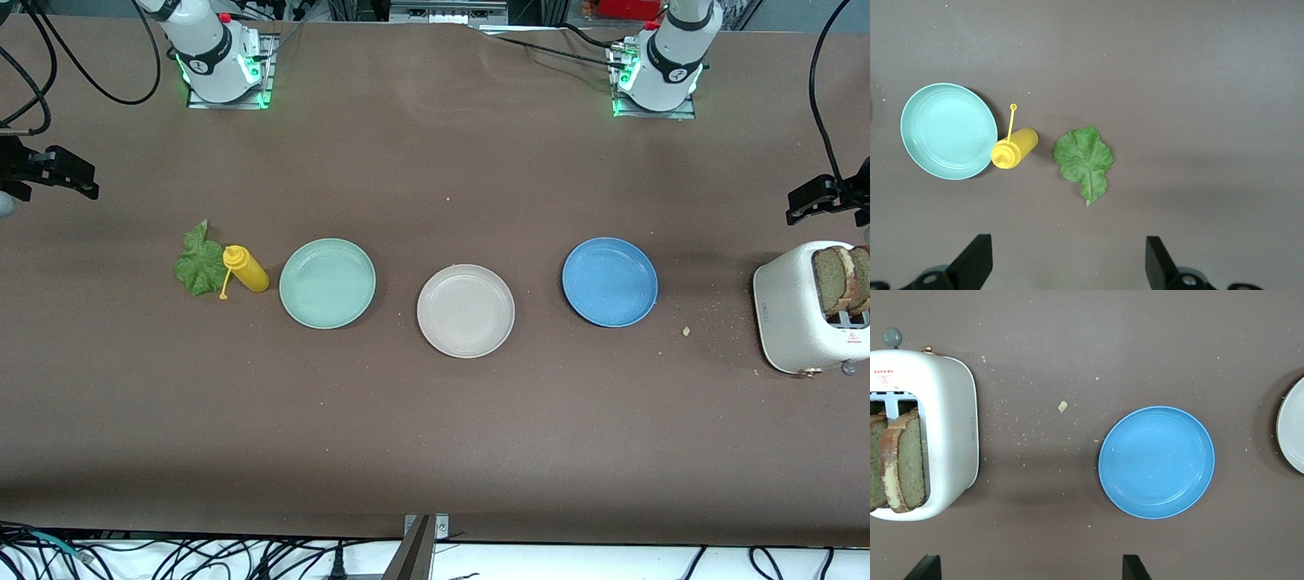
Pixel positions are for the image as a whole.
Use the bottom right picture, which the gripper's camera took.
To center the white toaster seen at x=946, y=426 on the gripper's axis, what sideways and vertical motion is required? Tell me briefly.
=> Roughly 125 mm to the left and 66 mm up.
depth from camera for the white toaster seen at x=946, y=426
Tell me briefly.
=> Roughly 394 mm.
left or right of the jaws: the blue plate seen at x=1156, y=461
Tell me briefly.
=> From what I can see, right.
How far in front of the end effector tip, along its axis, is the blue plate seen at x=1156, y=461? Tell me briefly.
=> Estimated 379 mm.
